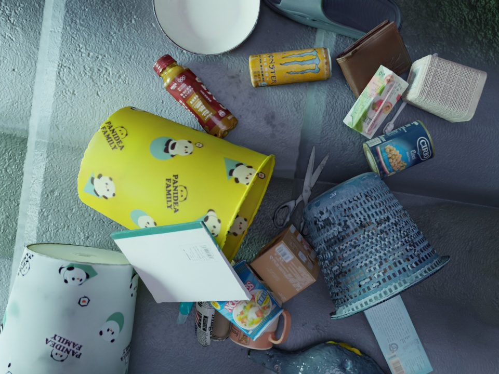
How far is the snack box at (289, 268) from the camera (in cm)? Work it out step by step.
Endpoints: (269, 241), (306, 287)
Real size ≈ 10.7 cm
Size in the image = √((306 - 269)² + (287 - 241)²) = 59 px
Focal length ≈ 480 px
Distance from the camera = focal length · real size / size in the image = 480 · 10.7 / 59 = 87.1 cm
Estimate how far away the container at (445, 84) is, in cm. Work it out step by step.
Endpoints: (407, 77), (478, 102)
Real size ≈ 13.5 cm
Size in the image = √((478 - 407)² + (102 - 77)²) = 75 px
Distance from the camera = focal length · real size / size in the image = 480 · 13.5 / 75 = 86.4 cm
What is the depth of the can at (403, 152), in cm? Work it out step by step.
Endpoints: (368, 163), (430, 136)
Real size ≈ 12.4 cm
Size in the image = √((430 - 368)² + (163 - 136)²) = 68 px
Distance from the camera = focal length · real size / size in the image = 480 · 12.4 / 68 = 87.5 cm
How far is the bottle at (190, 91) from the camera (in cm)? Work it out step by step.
Endpoints: (158, 59), (228, 132)
Real size ≈ 18.4 cm
Size in the image = √((228 - 158)² + (132 - 59)²) = 101 px
Distance from the camera = focal length · real size / size in the image = 480 · 18.4 / 101 = 87.4 cm
